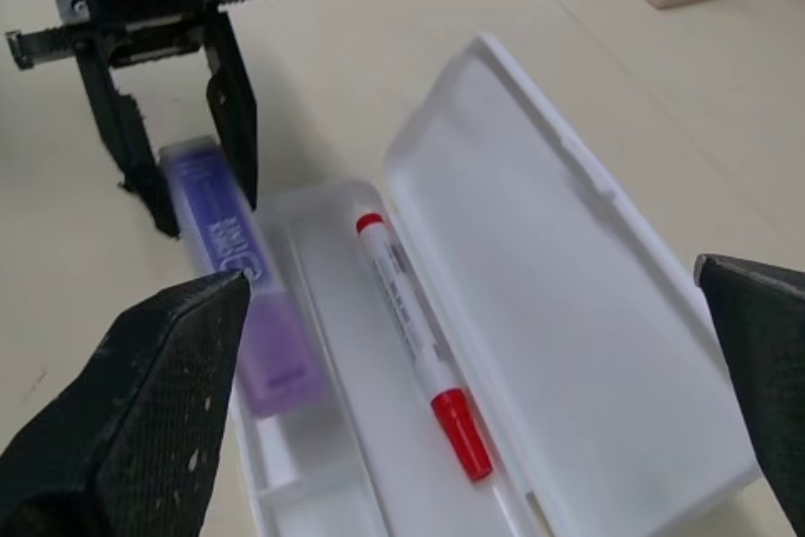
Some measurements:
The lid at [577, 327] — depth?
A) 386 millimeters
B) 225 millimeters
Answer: B
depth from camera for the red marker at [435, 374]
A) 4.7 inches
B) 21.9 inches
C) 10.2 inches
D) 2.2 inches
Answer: C
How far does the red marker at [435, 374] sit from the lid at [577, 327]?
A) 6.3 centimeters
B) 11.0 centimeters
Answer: A
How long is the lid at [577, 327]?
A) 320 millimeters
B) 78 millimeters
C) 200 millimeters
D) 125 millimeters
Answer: C
